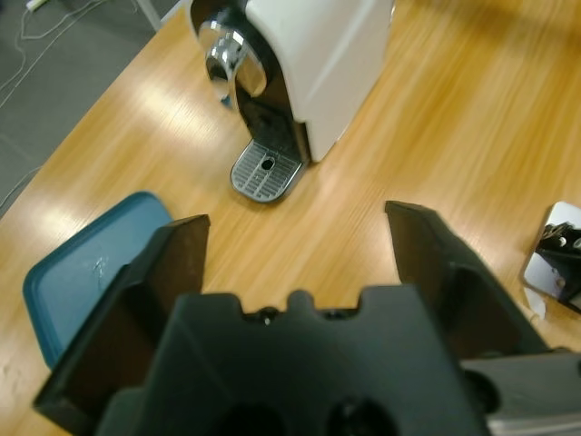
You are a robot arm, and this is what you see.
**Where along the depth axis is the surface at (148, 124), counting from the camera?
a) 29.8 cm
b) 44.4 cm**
b

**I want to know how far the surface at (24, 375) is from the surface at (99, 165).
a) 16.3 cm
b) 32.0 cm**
b

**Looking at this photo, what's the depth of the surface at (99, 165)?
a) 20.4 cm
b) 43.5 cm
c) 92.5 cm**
b

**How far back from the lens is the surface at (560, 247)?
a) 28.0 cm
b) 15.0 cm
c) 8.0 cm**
a

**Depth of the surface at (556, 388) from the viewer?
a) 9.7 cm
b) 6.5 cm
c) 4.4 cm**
c

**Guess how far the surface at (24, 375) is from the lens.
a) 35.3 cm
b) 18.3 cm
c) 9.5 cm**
a

